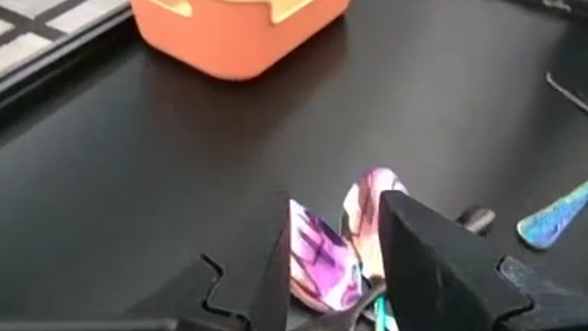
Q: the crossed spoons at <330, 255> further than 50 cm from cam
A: No.
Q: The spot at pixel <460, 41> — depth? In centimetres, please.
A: 45.9 cm.
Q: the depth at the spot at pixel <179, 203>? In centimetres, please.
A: 30.6 cm.
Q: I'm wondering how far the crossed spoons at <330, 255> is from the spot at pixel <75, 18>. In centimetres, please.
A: 198.1 cm.
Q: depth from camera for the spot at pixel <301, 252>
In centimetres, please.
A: 25.8 cm.
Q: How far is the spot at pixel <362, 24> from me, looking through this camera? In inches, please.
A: 18.4 in.
